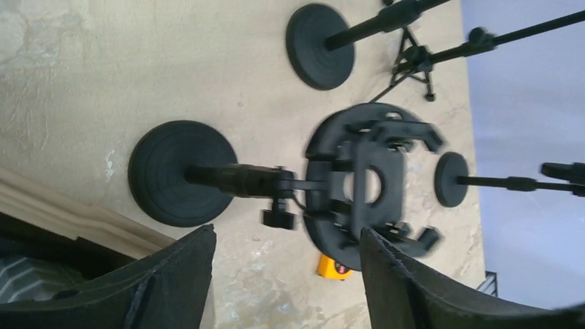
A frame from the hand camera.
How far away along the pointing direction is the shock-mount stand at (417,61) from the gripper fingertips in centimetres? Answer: 34.9
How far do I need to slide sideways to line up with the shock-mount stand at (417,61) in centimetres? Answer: right 17.0
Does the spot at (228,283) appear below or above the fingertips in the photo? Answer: below
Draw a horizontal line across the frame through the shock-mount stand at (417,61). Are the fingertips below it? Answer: yes
